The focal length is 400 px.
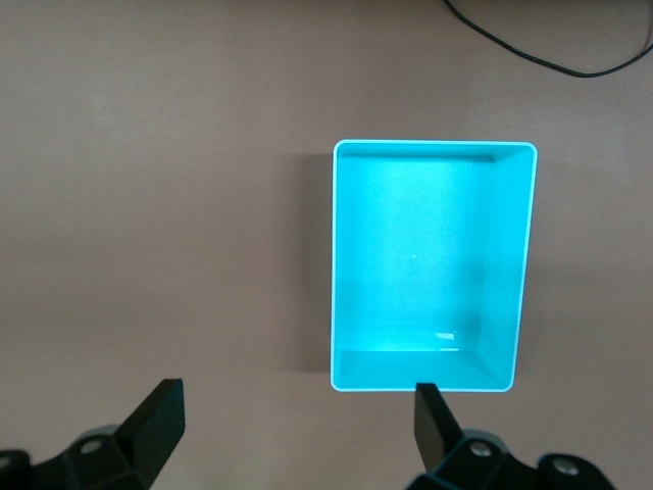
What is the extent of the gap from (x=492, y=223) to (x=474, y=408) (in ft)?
0.993

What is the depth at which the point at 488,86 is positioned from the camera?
1.780ft

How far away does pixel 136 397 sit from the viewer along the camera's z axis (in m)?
0.629

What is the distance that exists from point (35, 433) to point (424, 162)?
0.753 m

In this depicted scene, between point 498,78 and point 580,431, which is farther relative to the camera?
point 580,431

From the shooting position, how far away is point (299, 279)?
1.946 ft

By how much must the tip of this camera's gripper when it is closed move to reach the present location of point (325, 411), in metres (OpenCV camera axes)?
(0.006, 0.206, 0.469)

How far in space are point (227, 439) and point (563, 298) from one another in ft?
1.896

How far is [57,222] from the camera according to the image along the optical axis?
57.7 centimetres

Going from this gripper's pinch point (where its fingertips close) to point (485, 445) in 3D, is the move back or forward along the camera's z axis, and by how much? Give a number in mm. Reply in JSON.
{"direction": "back", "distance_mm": 60}

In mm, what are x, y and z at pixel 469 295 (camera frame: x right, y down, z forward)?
(213, 74, 595)

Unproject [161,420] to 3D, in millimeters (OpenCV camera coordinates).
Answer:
(-55, 58, 130)

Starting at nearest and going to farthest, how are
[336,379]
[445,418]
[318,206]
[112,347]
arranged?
1. [445,418]
2. [336,379]
3. [318,206]
4. [112,347]

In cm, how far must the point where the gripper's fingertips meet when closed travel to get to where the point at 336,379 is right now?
38.1

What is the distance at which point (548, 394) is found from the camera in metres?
0.626

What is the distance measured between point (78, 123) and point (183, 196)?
0.176 m

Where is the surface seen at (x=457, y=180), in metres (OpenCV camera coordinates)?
(0.184, -0.095, 0.565)

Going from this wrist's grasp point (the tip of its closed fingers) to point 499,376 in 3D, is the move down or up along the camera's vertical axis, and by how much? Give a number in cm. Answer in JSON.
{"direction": "down", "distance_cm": 11.8}

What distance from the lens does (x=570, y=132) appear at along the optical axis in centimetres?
55.3

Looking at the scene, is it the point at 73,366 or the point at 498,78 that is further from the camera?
the point at 73,366

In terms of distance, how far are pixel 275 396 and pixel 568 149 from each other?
57.4cm

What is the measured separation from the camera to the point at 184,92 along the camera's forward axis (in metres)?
0.544

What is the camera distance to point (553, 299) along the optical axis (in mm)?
598

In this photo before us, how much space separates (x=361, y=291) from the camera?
0.595m

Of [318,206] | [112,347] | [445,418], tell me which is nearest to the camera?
[445,418]

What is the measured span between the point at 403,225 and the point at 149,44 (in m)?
0.431

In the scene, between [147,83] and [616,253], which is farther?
[616,253]
